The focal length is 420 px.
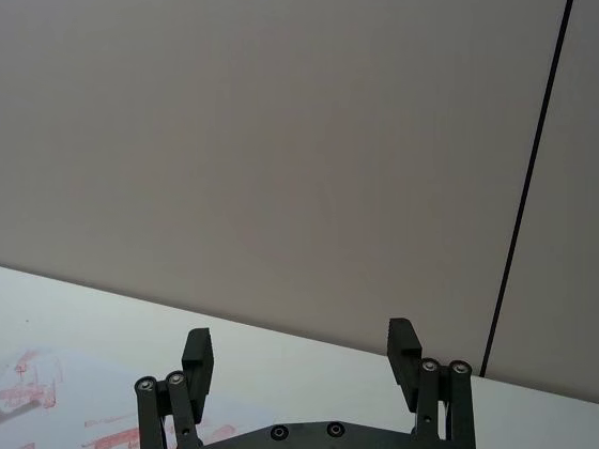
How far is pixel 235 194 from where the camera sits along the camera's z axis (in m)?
0.470

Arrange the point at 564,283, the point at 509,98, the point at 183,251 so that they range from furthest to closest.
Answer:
the point at 183,251 → the point at 564,283 → the point at 509,98

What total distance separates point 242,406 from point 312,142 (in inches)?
10.38

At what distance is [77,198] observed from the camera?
1.723 ft

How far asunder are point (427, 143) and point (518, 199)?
10.1 centimetres

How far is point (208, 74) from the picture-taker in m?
0.443

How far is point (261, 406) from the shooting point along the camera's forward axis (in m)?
0.375

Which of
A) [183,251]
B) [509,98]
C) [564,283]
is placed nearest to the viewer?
[509,98]

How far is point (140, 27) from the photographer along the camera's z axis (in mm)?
448

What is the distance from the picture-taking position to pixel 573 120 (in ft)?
1.226

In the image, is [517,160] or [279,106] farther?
[279,106]

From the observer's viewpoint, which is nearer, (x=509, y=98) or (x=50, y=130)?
(x=509, y=98)

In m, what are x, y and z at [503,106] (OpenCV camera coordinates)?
(0.186, -0.108, 0.385)

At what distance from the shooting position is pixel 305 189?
45.0cm

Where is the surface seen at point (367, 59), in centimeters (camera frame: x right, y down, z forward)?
(6.5, -15.8, 40.2)

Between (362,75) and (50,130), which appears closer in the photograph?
(362,75)

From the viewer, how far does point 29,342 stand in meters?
0.435

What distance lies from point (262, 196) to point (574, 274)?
1.055ft

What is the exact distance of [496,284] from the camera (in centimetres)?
42.8

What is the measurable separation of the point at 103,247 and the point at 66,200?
0.076 metres

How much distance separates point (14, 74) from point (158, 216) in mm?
246

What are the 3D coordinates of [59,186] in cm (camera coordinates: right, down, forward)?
(-30.7, -4.9, 52.8)

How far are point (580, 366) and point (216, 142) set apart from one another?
1.460 ft
